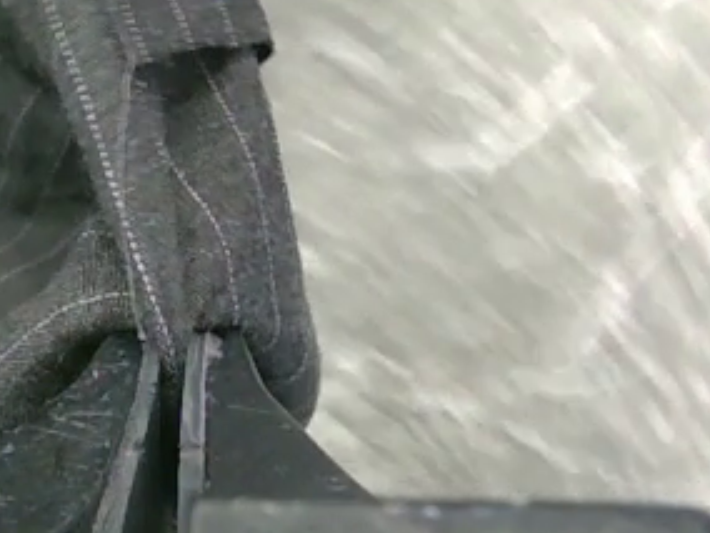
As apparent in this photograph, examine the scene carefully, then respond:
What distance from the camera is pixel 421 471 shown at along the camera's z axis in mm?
580

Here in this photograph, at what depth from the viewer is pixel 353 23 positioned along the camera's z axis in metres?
0.668

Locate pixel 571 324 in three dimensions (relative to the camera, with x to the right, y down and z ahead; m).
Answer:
(0.128, 0.034, 0.620)

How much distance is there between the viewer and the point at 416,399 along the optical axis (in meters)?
0.592

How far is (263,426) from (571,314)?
545 millimetres

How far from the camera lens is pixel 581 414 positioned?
23.73 inches

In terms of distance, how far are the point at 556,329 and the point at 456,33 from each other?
0.688 ft

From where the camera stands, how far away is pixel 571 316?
0.621 meters

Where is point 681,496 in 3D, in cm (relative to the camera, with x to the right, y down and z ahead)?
(18.2, 12.9, 59.5)

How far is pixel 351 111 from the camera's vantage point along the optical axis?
64.7cm

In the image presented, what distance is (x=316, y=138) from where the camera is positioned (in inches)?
25.08

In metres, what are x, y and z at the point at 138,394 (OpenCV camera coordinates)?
(-0.023, 0.013, 0.101)

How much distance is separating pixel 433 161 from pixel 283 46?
0.127 meters

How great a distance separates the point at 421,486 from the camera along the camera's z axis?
0.578 metres

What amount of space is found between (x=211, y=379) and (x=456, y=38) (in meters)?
0.597

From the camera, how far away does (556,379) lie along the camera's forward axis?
1.993 feet

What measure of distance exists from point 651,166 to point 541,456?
204 mm

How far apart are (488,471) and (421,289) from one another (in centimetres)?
11.3
